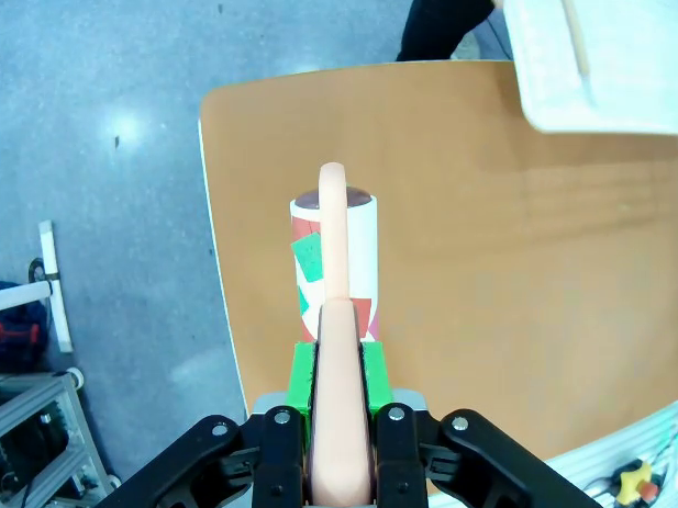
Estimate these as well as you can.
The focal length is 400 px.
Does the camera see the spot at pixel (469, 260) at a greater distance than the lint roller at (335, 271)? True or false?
True.

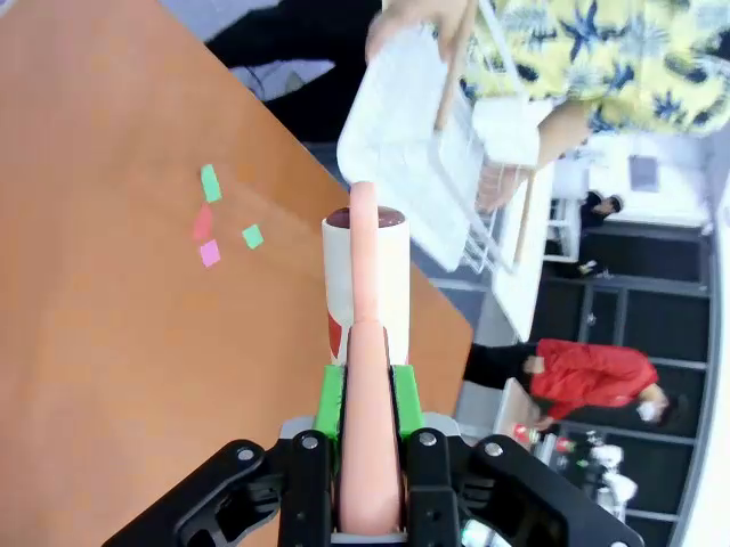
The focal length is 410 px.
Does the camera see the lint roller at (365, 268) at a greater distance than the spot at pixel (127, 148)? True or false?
False.

